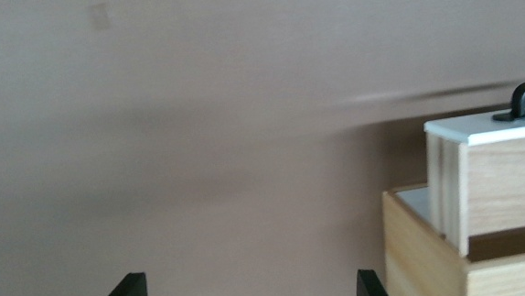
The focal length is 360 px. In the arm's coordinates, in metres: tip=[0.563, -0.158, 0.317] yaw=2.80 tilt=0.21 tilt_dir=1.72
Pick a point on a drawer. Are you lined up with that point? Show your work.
Drawer: pixel (516, 185)
Where the gripper would land: (244, 126)
Offset right in the picture ≈ 0.310 m
Offset up in the picture ≈ -0.058 m
Picture right, in the arm's axes = (cos(yaw), sin(yaw)) = (cos(2.80), sin(2.80)) = (-0.942, 0.335)
Picture up, in the arm's axes = (-sin(yaw), cos(yaw)) = (-0.335, -0.942)
Move = offset right * picture right + offset up * picture up = 0.310 * (-0.942, 0.335) + (-0.058) * (-0.335, -0.942) = (-0.273, 0.158) m
New position = tip + move = (0.563, -0.158) + (-0.273, 0.158) = (0.290, 0.000) m
Distance to move = sqrt((-0.273)^2 + 0.158^2) = 0.315 m
Lined up (within 0.02 m)? 0.315 >= 0.02, so no
